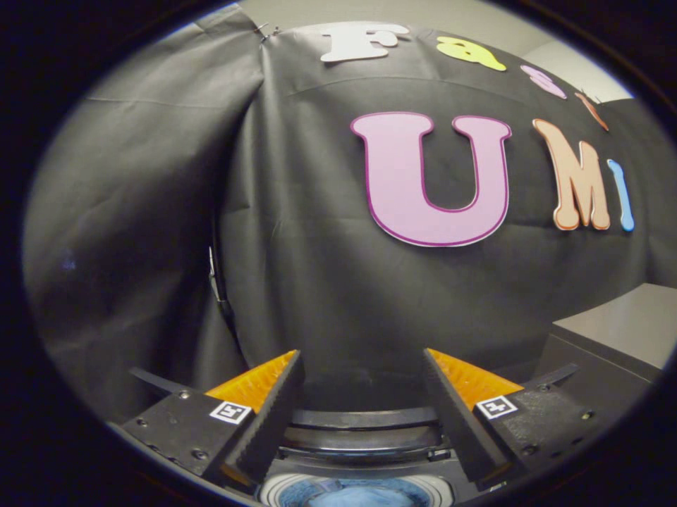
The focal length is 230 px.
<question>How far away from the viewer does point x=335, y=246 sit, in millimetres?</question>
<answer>Around 413 millimetres.</answer>
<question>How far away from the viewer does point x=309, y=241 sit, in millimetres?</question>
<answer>Around 419 millimetres.</answer>
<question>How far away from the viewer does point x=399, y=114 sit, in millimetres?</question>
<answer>Around 351 millimetres.</answer>
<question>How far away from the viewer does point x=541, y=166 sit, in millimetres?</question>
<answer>Around 298 millimetres.</answer>
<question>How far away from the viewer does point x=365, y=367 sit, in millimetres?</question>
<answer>Around 426 millimetres.</answer>
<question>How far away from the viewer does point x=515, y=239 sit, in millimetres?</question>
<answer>Around 341 millimetres.</answer>
